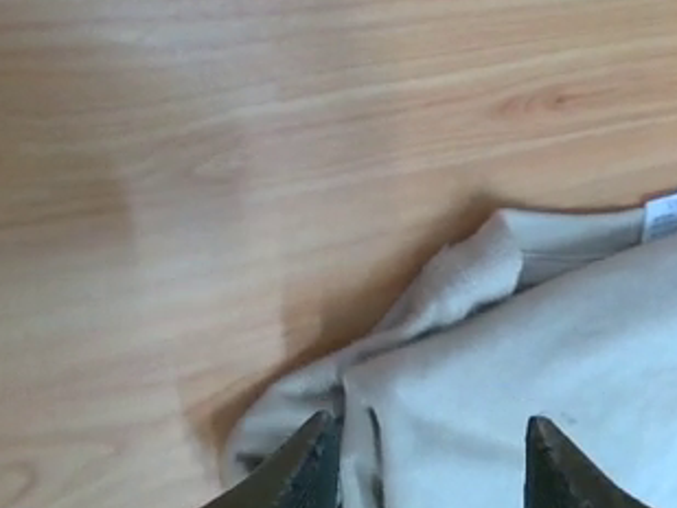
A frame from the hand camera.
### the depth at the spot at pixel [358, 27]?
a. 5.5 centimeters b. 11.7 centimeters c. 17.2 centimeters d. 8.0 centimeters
c

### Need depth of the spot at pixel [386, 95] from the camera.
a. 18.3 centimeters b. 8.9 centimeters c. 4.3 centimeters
a

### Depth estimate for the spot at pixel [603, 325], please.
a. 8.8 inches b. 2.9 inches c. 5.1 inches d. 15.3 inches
a

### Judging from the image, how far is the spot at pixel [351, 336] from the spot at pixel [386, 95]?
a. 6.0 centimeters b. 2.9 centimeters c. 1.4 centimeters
a

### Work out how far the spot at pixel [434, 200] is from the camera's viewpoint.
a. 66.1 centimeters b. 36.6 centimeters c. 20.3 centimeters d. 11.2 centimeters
c

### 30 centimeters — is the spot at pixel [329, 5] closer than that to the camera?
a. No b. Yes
b

